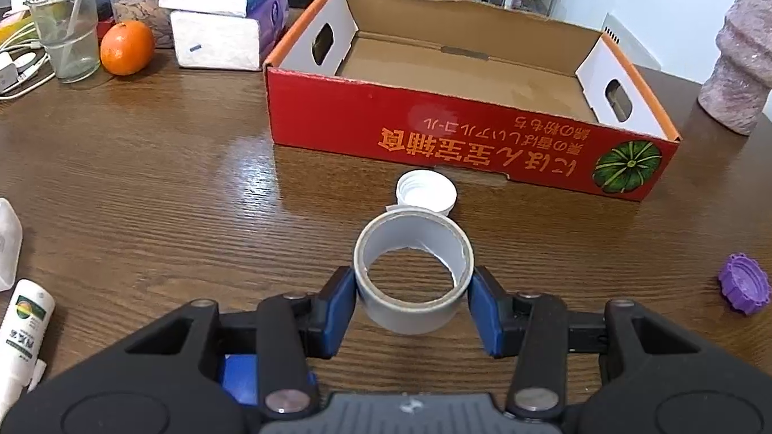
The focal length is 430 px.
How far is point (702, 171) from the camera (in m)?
0.40
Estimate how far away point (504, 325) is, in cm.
10.1
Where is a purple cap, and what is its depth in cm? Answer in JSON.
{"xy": [745, 283], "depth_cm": 25.9}
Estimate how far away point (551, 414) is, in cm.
5.6
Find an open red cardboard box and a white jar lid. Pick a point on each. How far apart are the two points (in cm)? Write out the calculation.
Open red cardboard box: at (472, 134), depth ≈ 30.4 cm
White jar lid: at (426, 191), depth ≈ 29.1 cm
Difference in the image plane ≈ 5.3 cm
Depth difference = 30.4 − 29.1 = 1.3 cm
Straight-line distance = √(difference in the image plane² + depth difference²) = √(5.3² + 1.3²) = 5.5 cm
